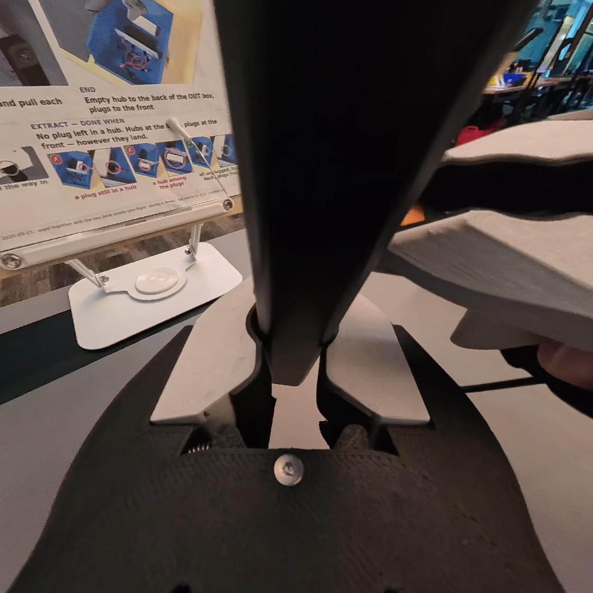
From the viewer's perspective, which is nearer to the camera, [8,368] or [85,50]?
[85,50]

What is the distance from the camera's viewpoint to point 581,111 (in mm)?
77

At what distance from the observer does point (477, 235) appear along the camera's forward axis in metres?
0.056

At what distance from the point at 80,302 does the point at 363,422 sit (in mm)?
440

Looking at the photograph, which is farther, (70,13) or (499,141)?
(70,13)

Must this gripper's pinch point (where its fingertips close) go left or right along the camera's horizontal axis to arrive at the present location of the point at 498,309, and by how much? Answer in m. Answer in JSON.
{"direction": "right", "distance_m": 0.048}

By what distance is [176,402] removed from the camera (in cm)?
6.6

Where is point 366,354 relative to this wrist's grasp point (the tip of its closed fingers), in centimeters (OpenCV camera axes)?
(2.3, 2.8, -6.3)

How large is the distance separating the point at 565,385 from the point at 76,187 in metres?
0.349

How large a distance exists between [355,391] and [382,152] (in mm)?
59

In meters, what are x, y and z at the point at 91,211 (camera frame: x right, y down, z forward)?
(-0.188, -0.078, 0.227)

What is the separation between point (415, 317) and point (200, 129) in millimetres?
353

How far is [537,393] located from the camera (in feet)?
0.895

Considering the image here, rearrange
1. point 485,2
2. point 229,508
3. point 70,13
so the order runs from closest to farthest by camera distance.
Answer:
point 485,2, point 229,508, point 70,13

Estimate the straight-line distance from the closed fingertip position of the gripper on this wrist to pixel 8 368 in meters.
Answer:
0.370

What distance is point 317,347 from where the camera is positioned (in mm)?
86

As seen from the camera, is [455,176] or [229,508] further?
[455,176]

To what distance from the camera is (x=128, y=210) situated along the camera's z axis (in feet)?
0.795

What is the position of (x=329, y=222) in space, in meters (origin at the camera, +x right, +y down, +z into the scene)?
(0.005, -0.012, 0.040)

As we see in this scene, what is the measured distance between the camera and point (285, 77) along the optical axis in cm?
2.7

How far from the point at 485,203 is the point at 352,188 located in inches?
2.71

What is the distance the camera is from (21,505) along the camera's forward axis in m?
0.198

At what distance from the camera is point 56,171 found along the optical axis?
0.694ft

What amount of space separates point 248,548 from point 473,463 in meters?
0.048

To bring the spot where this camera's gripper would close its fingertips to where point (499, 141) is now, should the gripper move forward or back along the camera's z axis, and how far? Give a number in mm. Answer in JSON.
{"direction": "back", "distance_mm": 72}

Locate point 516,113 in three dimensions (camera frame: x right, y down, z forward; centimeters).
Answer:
(311.2, -259.2, 351.8)

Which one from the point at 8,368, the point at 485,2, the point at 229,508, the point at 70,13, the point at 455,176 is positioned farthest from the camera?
the point at 8,368
